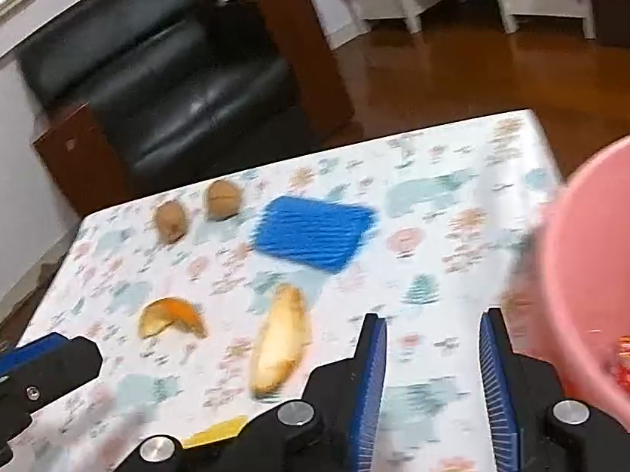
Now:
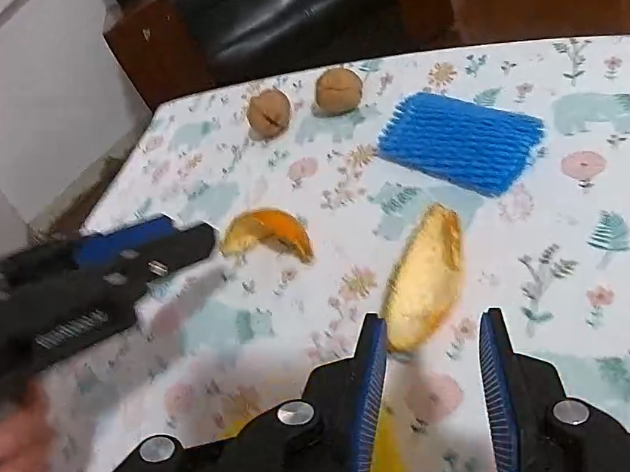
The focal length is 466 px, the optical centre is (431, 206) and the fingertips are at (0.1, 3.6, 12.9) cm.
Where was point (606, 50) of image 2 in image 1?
[433, 140]
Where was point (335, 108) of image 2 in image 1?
[223, 213]
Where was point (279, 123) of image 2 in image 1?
[180, 228]
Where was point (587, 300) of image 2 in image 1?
[400, 344]
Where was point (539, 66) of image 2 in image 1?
[377, 162]
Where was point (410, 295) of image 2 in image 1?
[270, 353]
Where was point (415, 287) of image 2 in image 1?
[273, 347]
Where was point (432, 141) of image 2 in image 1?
[291, 235]
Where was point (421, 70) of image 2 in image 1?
[285, 176]
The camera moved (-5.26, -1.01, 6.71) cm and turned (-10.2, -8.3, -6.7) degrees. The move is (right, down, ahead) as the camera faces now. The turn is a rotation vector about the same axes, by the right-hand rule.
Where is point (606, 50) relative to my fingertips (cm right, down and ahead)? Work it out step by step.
Same point in image 1: (433, 140)
Lens distortion: too large to triangulate
Depth by eye ≈ 28.1 cm
Right of the camera ≈ 11.6 cm
Down from the camera ≈ -10.3 cm
From the fingertips = (right, down, depth) − fingertips = (11.6, -10.3, 28.1) − (0.1, 3.6, 12.9) = (11.5, -13.9, 15.2) cm
Between the fingers? no
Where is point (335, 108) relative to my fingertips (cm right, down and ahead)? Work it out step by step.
Same point in image 1: (223, 213)
Lens distortion: too large to triangulate
Depth by eye ≈ 32.2 cm
Right of the camera ≈ -6.8 cm
Down from the camera ≈ -7.0 cm
From the fingertips = (right, down, depth) − fingertips = (-6.8, -7.0, 32.2) − (0.1, 3.6, 12.9) = (-6.9, -10.6, 19.3) cm
Between the fingers? no
